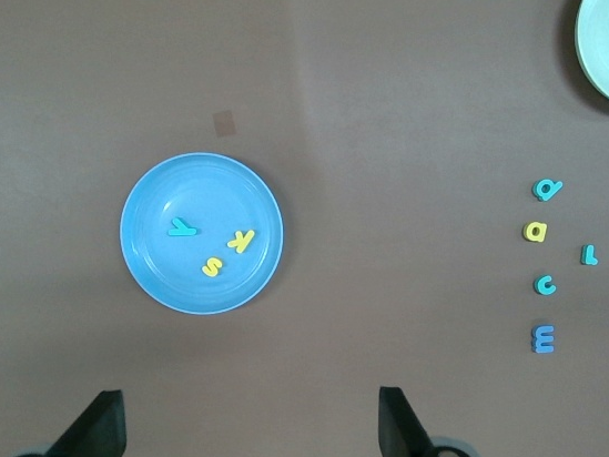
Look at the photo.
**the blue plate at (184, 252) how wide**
My estimate is 19.7 centimetres.

